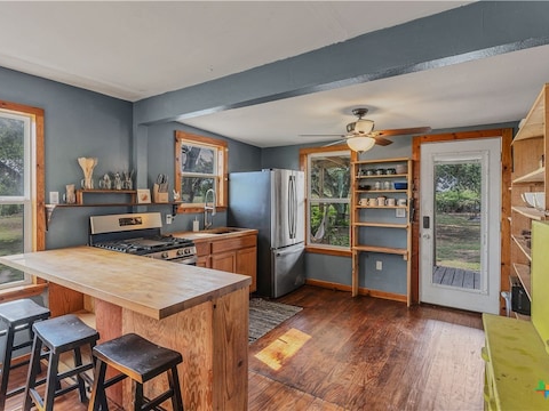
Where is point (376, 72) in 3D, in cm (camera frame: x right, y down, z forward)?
(62, -81, 197)

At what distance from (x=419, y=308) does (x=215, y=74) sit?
3.70 m

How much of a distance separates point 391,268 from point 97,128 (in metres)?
4.02

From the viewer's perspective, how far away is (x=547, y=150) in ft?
5.19

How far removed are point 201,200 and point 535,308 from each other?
373 cm

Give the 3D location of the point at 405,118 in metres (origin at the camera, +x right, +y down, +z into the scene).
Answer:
(1.45, -0.97, 3.62)

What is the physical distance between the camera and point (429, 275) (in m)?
4.35

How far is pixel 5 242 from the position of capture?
251cm

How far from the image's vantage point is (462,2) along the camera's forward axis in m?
1.66

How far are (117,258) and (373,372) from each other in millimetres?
2213

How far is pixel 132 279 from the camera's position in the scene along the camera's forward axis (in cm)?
179

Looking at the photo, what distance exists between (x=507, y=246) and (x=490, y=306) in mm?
768

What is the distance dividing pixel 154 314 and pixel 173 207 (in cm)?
267

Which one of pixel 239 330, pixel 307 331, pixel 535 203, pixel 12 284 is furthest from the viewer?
pixel 307 331

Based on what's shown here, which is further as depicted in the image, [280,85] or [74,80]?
[74,80]

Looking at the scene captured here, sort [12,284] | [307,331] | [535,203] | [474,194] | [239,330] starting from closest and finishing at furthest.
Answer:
[239,330] < [535,203] < [12,284] < [307,331] < [474,194]

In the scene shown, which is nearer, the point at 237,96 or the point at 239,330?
the point at 239,330

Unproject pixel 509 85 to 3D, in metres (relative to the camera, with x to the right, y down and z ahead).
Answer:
(1.87, -0.97, 2.65)

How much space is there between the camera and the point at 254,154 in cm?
540

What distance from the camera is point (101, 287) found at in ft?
5.35

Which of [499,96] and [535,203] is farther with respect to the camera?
[499,96]

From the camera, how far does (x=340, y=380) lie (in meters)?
2.47

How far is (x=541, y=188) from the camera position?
311 cm
